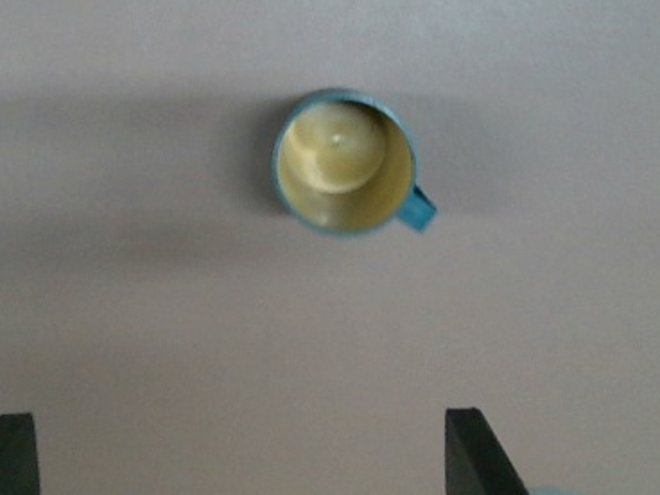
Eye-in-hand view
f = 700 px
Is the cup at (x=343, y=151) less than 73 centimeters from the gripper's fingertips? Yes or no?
yes

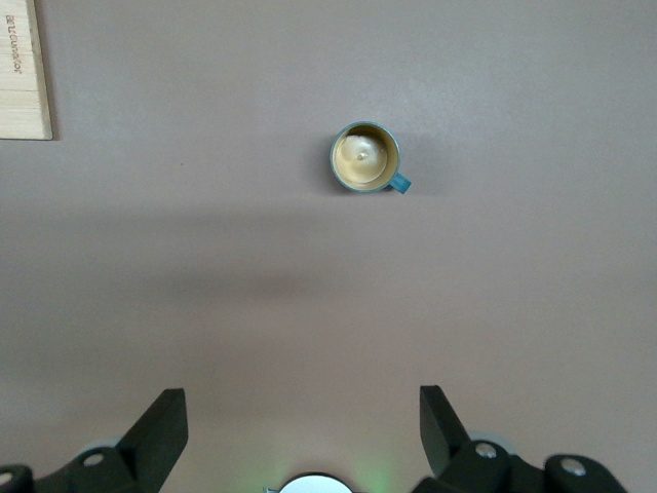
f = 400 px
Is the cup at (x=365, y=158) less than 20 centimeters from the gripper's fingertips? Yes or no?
no

